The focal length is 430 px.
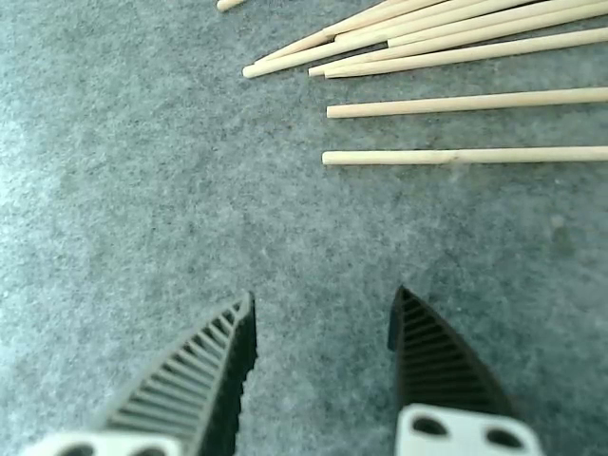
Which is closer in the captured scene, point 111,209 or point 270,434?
point 270,434

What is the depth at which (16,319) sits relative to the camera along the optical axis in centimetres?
18.9

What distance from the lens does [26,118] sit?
236mm

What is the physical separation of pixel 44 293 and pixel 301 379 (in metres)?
0.12

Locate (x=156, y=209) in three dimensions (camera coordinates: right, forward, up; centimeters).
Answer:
(-6.6, 19.6, 0.9)

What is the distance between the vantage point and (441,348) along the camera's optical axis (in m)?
0.10

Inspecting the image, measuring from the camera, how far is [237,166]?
195 mm

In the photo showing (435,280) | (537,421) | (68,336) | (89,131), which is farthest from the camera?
(89,131)

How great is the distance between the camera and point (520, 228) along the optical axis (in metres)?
0.16

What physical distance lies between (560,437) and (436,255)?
6.9 centimetres

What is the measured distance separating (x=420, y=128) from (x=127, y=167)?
0.14 meters

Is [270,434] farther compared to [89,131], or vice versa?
[89,131]

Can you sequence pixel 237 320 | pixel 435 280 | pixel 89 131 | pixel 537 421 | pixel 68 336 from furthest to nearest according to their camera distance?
pixel 89 131
pixel 68 336
pixel 435 280
pixel 537 421
pixel 237 320

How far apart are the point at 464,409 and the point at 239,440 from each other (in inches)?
3.73

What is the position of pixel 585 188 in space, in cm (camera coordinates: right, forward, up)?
(10.6, 16.1, 1.5)

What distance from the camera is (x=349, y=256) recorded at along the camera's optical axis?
16.9 centimetres

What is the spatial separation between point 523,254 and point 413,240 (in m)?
0.04

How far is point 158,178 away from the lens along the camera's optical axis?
202 mm

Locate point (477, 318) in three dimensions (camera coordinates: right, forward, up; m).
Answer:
(0.062, 0.151, -0.031)

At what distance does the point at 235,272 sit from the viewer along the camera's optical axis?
176 millimetres

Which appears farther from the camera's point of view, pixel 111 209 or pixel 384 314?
pixel 111 209

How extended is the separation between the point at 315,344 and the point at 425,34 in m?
0.15

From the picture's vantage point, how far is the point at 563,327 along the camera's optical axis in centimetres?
14.5
